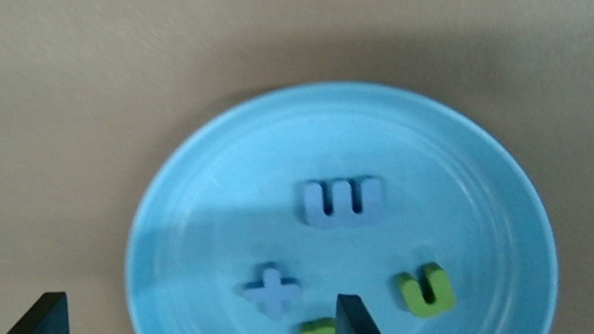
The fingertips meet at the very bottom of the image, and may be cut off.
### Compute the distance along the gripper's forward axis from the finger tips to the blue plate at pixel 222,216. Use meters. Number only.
0.072

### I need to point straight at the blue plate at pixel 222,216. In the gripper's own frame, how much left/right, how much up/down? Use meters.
0.006 right and 0.021 up

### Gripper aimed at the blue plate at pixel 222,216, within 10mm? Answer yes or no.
no

